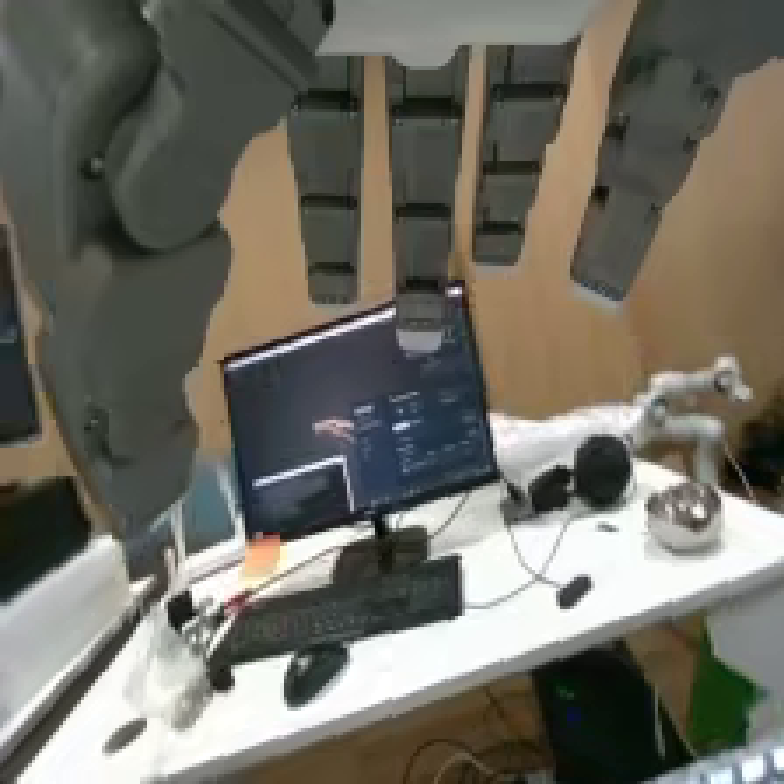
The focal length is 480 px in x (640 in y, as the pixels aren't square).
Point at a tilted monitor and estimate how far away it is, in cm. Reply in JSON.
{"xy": [365, 421], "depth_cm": 102.3}
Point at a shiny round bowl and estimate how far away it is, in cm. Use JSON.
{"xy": [684, 516], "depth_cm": 75.5}
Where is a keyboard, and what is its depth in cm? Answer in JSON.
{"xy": [337, 614], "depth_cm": 84.9}
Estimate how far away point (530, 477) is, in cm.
109.1
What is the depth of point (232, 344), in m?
2.803
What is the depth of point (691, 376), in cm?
252.3
